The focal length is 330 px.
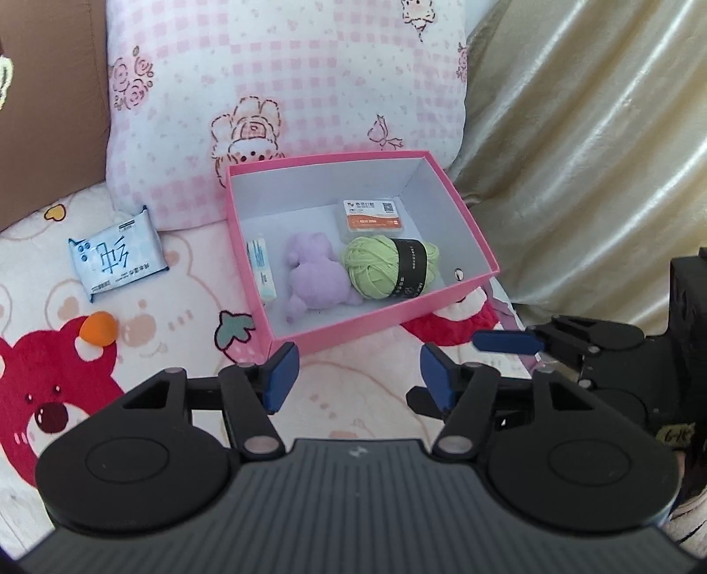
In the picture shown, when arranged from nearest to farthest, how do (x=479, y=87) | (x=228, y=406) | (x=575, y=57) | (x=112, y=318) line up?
(x=228, y=406), (x=112, y=318), (x=575, y=57), (x=479, y=87)

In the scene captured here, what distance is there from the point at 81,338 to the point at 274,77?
0.392 m

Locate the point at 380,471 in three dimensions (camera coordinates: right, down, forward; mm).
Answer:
(4, 37, 53)

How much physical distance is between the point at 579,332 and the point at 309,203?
37.3cm

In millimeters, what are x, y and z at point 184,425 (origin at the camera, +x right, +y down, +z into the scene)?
(-38, 34, 60)

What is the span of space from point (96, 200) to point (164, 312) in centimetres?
20.4

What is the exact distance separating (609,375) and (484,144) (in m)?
0.745

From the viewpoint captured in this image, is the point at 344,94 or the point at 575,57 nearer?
the point at 344,94

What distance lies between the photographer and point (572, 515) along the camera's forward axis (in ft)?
0.117

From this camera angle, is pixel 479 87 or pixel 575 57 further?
pixel 479 87

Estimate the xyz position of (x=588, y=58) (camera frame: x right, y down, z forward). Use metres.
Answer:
(0.485, -0.446, 0.445)

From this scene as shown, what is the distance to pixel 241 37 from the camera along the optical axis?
0.305 meters

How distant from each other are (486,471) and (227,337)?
34.6 cm

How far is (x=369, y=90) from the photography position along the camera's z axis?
43.3 centimetres

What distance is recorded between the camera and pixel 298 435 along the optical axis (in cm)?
32.1

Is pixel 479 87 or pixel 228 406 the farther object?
pixel 479 87

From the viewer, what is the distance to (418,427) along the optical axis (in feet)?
1.194

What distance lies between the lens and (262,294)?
0.344 meters

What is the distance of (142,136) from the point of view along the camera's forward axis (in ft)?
0.995

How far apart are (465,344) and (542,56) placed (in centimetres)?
63.1

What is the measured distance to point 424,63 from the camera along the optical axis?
452 mm

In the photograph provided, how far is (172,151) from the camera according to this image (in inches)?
12.79

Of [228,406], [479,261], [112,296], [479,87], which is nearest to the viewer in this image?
[228,406]
